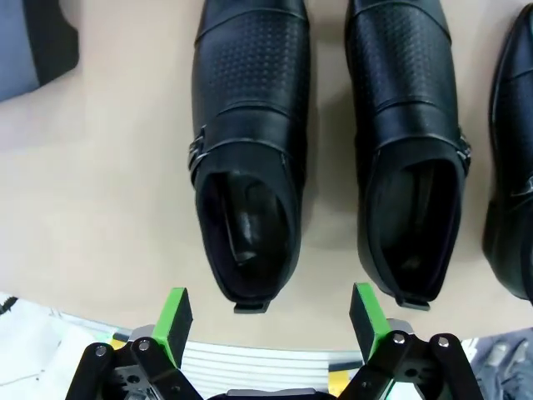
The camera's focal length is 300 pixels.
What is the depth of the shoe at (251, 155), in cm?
18.9
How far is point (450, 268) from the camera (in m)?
0.282
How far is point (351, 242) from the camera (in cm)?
28.3
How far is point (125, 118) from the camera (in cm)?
25.9
